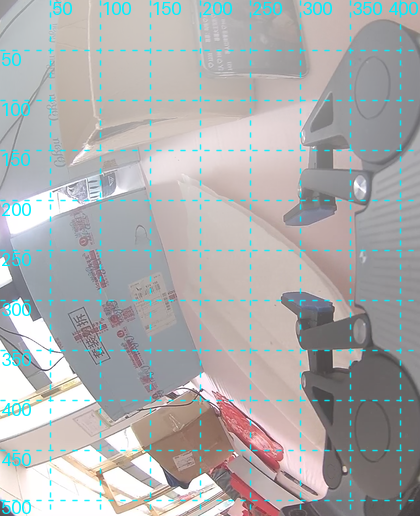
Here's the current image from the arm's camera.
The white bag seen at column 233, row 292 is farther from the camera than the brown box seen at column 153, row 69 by 0.225m.
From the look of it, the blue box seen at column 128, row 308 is 0.475m from the camera.
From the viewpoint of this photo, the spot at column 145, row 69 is 0.105m away.
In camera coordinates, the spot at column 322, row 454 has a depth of 0.293m.
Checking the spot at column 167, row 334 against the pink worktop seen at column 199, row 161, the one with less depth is the pink worktop seen at column 199, row 161.
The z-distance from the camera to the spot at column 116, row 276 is 0.451m.
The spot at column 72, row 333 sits 0.416m from the camera.
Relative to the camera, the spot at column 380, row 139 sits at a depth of 0.042m.
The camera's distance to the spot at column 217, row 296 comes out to 0.376m.
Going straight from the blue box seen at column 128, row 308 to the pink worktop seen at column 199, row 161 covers 0.331m.
